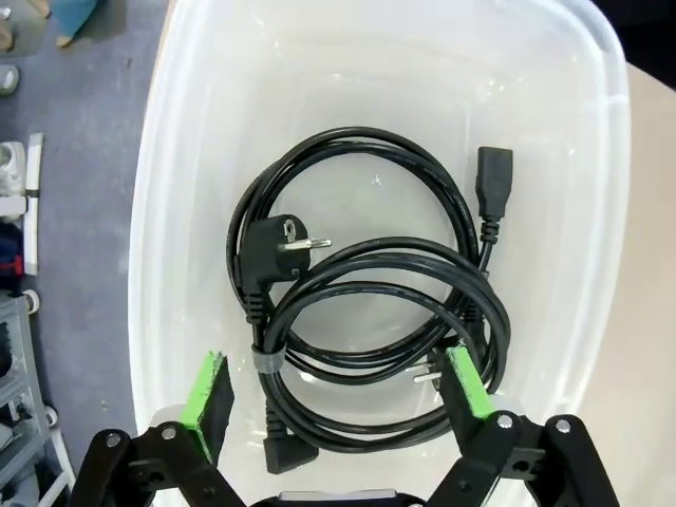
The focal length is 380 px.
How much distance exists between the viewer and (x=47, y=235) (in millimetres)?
1064

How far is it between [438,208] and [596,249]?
11.2 centimetres

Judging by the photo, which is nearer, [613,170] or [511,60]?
[613,170]

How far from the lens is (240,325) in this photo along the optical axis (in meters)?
0.247

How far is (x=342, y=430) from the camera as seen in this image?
0.764ft

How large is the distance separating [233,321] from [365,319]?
88mm

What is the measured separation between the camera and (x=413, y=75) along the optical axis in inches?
8.88

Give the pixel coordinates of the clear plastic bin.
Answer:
[160,211]

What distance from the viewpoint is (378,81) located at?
22.7 centimetres

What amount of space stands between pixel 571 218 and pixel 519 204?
0.090 metres

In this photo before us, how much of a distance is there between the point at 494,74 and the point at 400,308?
173 mm

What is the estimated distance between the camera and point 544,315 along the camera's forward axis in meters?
0.278

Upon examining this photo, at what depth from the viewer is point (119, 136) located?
103.2 centimetres

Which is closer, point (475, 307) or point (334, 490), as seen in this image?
point (475, 307)

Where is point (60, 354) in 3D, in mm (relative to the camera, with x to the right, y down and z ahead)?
(-1024, 344, 1134)

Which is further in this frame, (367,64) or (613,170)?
(367,64)

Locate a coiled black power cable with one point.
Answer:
(370, 305)

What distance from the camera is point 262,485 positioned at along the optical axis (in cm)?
28.8

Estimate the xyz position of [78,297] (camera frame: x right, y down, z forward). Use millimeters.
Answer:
(-885, 122, 1105)
